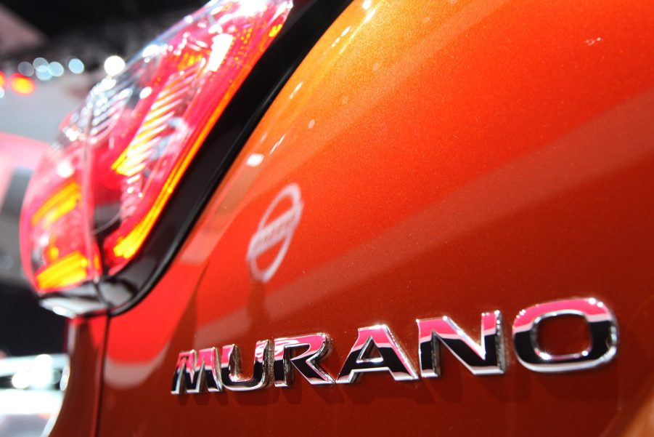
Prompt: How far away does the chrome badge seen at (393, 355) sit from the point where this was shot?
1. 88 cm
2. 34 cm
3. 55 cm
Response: 2

